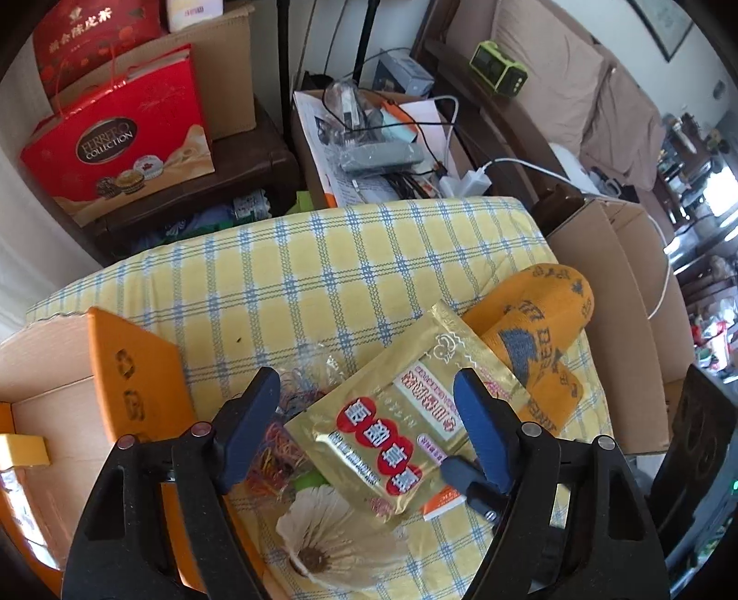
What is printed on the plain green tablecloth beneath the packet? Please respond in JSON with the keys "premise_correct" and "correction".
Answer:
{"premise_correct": false, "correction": "The tablecloth is not plain green; it is yellow with a blue and white checked pattern."}
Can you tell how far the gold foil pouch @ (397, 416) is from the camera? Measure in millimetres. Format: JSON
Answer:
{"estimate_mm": 148}
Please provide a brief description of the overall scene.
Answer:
The photo shows a cluttered domestic room viewed from above a table covered with a checked cloth, on which several items and an open box rest. Two dark gripper arms reach in from the bottom of the view. Around the table are gift packaging, cardboard boxes, electronic cables and a cushioned seat.
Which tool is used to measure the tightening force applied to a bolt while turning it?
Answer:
A torque wrench.
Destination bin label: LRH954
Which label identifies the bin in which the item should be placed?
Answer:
LRH954
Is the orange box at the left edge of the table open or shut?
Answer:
It is open.
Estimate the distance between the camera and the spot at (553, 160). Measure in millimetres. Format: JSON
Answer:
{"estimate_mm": 395}
